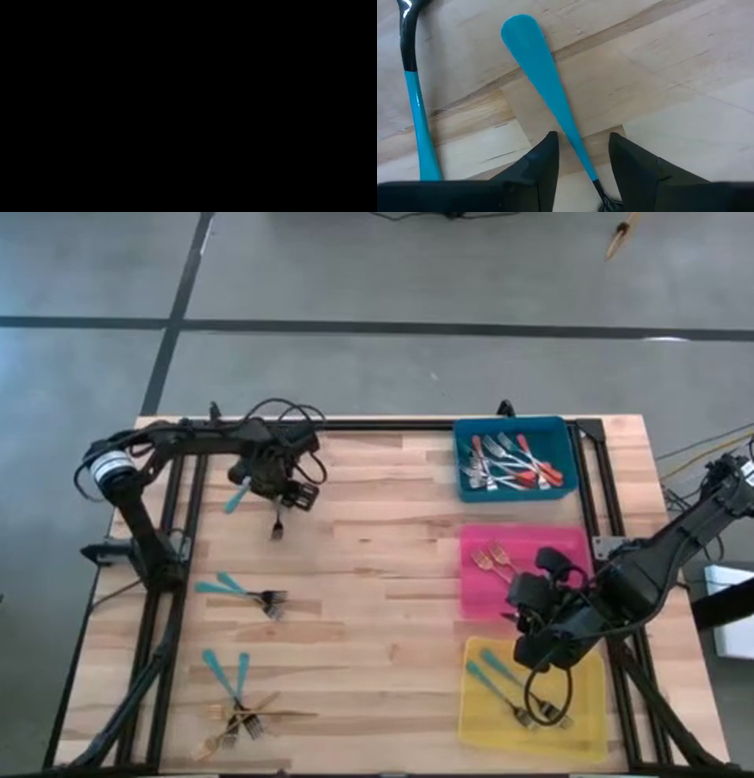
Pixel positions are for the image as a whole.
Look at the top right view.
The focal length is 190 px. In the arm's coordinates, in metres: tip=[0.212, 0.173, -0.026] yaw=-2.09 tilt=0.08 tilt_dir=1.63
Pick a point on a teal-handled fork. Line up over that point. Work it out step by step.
Teal-handled fork: at (561, 108)
Where the gripper would land: (584, 141)
Gap right in the picture ≈ -0.011 m
Gap up in the picture ≈ 0.029 m
Picture right, in the arm's axes = (cos(yaw), sin(yaw)) = (cos(-2.09), sin(-2.09)) = (-0.496, -0.868)
Picture up, in the arm's axes = (-sin(yaw), cos(yaw)) = (0.868, -0.496)
Move = gap right × picture right + gap up × picture up = -0.011 × (-0.496, -0.868) + 0.029 × (0.868, -0.496) = (0.031, -0.005) m
Target = tip + move = (0.212, 0.173) + (0.031, -0.005) = (0.243, 0.168) m
Distance to move = √(0.031² + (-0.005)²) = 0.031 m
Already lined up (within 0.02 m)? 0.031 ≥ 0.02, so no
